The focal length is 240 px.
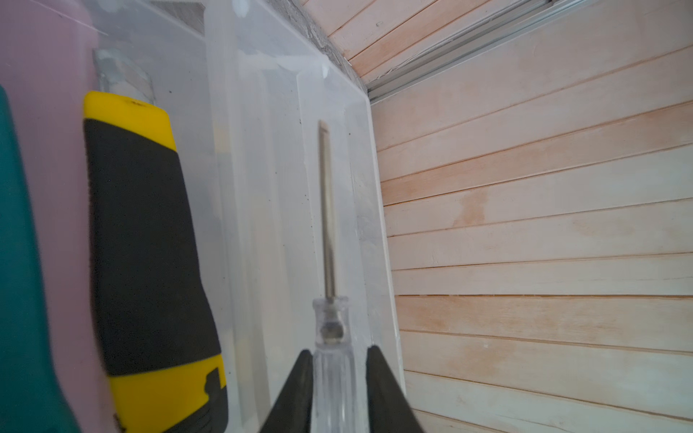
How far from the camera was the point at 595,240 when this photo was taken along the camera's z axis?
369mm

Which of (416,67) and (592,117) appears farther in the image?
(416,67)

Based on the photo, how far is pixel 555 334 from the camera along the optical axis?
383mm

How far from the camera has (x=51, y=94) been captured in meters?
0.09

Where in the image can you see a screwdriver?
(327, 225)

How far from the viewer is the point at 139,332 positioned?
89 mm

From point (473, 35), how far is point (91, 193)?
0.60 m

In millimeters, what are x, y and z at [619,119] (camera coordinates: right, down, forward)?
(424, -148, 367)

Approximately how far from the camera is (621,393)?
340 millimetres

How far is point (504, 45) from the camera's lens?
456 millimetres

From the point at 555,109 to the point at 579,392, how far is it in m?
0.42

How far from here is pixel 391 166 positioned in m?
0.56

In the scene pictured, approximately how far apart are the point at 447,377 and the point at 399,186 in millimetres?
369

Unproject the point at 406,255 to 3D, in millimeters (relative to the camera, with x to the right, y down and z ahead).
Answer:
(144, 65, 523)

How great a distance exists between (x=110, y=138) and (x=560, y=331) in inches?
21.85

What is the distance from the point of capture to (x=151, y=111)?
0.348ft

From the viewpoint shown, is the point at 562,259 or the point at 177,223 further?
the point at 562,259

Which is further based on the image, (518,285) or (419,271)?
(419,271)
